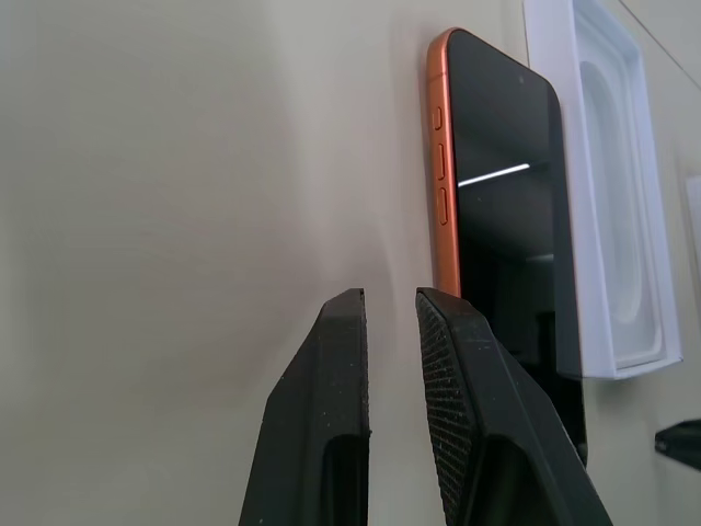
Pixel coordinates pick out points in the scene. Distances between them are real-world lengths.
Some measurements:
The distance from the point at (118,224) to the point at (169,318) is 2 cm.
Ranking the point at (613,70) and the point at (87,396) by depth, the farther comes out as the point at (613,70).
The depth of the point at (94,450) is 8 cm.
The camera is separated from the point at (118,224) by 8 cm.
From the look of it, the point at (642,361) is 21 cm from the camera.
